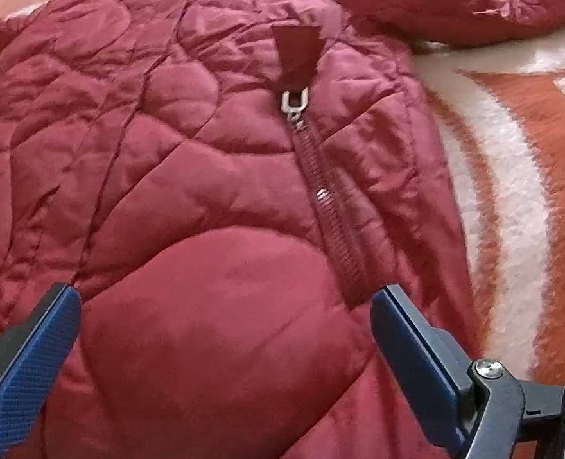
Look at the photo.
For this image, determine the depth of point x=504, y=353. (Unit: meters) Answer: Its depth is about 0.196 m.
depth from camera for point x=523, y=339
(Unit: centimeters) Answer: Roughly 19.8 cm from the viewpoint.
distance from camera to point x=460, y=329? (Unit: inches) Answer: 6.8 in, roughly.
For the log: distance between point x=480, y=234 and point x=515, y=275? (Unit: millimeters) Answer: Straight line: 38 mm.
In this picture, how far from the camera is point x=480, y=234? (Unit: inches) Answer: Approximately 9.6 in.
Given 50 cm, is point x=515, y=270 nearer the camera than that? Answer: Yes
